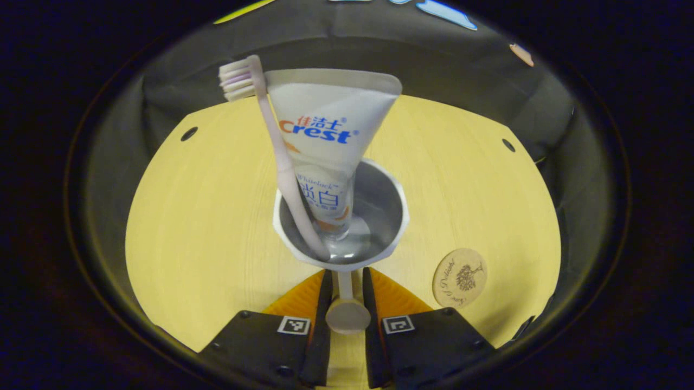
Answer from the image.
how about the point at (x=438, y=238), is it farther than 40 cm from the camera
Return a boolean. false
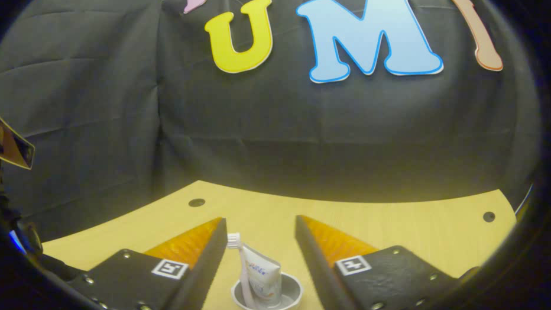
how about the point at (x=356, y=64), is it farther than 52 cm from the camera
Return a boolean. false
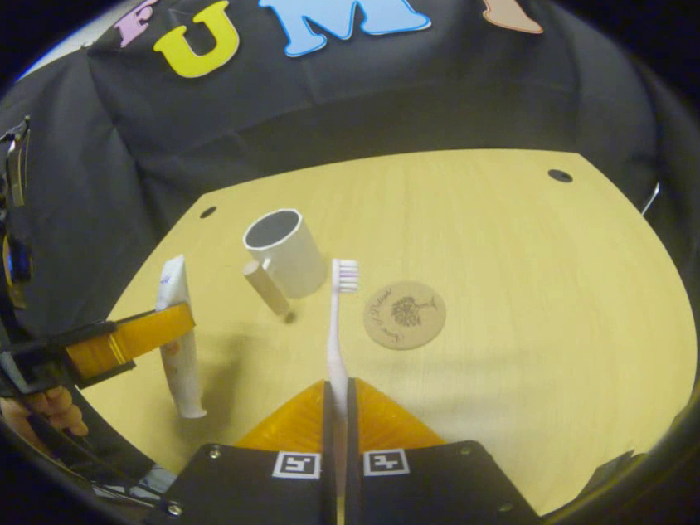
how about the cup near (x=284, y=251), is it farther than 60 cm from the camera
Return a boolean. false
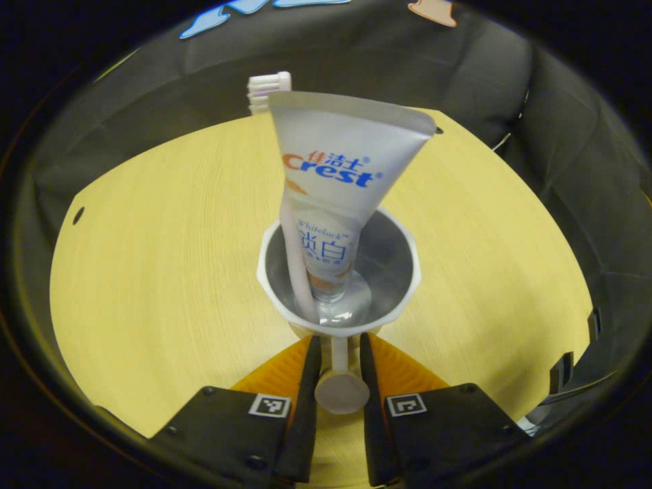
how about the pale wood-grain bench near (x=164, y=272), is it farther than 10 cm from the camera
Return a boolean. true
